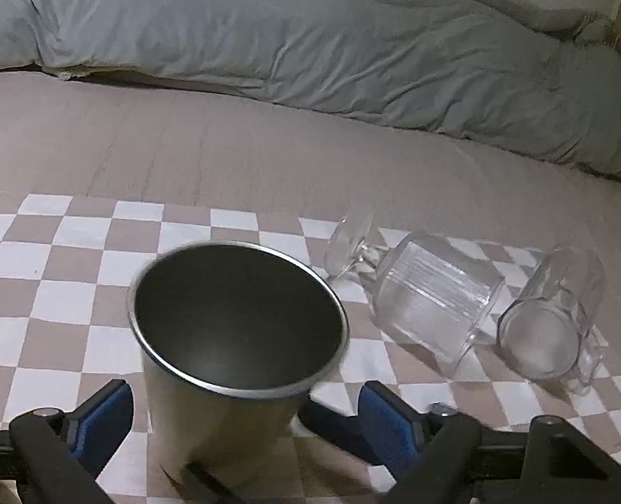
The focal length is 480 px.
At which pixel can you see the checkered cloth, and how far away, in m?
(67, 244), 0.323 m

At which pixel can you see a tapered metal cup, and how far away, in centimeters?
(234, 360), 19.2 centimeters

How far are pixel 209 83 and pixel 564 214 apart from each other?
2.489 feet

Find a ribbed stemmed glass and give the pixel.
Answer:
[426, 297]

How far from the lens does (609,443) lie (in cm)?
30.9

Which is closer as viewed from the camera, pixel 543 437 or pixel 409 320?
pixel 543 437

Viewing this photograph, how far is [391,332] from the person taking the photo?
0.343m

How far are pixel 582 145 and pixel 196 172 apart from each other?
1.049 meters

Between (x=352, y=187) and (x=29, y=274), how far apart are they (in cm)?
50.4

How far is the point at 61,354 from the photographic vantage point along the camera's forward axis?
0.248m

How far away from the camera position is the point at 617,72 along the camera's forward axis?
4.151ft

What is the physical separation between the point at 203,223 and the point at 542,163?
1.017 m

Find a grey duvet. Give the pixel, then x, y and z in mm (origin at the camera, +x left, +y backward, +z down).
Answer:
(280, 27), at (49, -879, -447)

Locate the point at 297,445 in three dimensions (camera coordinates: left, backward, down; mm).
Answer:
(5, -250, 107)

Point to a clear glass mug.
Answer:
[548,322]

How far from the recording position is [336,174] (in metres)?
0.729

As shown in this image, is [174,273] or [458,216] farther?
[458,216]

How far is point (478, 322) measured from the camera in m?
0.295

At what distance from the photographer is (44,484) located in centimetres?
6.4

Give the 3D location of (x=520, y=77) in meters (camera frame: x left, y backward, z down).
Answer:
(-0.557, -1.107, -0.453)

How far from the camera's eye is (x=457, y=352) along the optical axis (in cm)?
30.6

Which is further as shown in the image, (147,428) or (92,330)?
(92,330)
